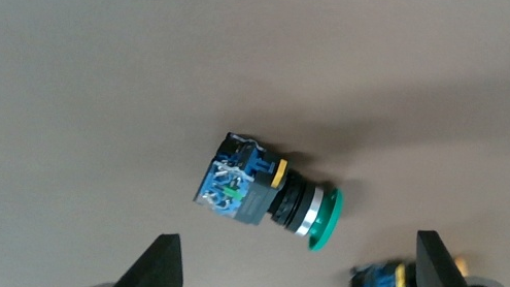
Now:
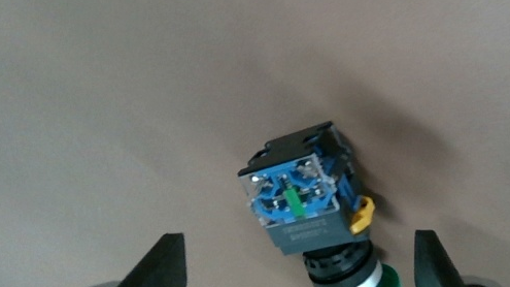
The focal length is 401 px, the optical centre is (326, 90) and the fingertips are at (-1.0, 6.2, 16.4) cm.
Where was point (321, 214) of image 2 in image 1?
[249, 189]
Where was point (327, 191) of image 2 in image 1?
[240, 175]
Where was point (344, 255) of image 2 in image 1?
[285, 202]
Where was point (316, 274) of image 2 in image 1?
[282, 221]
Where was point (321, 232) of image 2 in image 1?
[258, 198]
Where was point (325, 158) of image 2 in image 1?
[231, 158]
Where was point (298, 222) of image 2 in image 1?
[243, 202]
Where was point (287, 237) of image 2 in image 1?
[246, 214]
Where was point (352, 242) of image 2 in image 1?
[280, 191]
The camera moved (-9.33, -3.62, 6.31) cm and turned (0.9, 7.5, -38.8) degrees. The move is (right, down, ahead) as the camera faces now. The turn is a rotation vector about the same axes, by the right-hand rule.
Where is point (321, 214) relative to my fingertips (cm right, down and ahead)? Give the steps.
Match in image 1: (249, 189)
Lens distortion: small
With the camera's turn undone = (249, 189) rotated by (-0.9, -7.5, 38.8) degrees = (146, 109)
Parallax in x = 146 - 321 = -175 px
Pixels from centre = 146 - 326 = -180 px
Depth = (focal length · move right - pixels from centre · move ahead) / parallax = (401 · (-9.33) - (-180) · 6.31) / (-175) = (-3741.33 - (-1135.8)) / (-175) = -2605.53 / (-175) = 14.9 cm
Right of the camera = (x - centre x) · depth / focal length = (321 - 326) · 14.9 / 401 = -0.2 cm
Down from the camera = (y - centre y) · depth / focal length = (214 - 90) · 14.9 / 401 = 4.6 cm
From the fingertips = (right, down, depth) - fingertips = (-0.2, 4.6, 14.9) - (-1.0, 6.2, 16.4) = (0.8, -1.6, -1.5) cm
Is that point where the fingertips would close? maybe
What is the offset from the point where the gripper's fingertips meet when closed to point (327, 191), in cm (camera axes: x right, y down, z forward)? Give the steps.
Match in image 1: (240, 175)
Lens distortion: small
With the camera's turn undone = (240, 175) rotated by (-0.9, -7.5, 38.8) degrees = (148, 91)
Parallax in x = 148 - 327 = -179 px
Pixels from centre = 148 - 326 = -178 px
Depth = (focal length · move right - pixels from centre · move ahead) / parallax = (401 · (-9.33) - (-178) · 6.31) / (-179) = (-3741.33 - (-1123.18)) / (-179) = -2618.15 / (-179) = 14.6 cm
Right of the camera = (x - centre x) · depth / focal length = (327 - 326) · 14.6 / 401 = 0.0 cm
Down from the camera = (y - centre y) · depth / focal length = (191 - 90) · 14.6 / 401 = 3.7 cm
From the fingertips = (right, down, depth) - fingertips = (0.0, 3.7, 14.6) - (-1.0, 6.2, 16.4) = (1.0, -2.5, -1.8) cm
Is that point where the fingertips would close? no
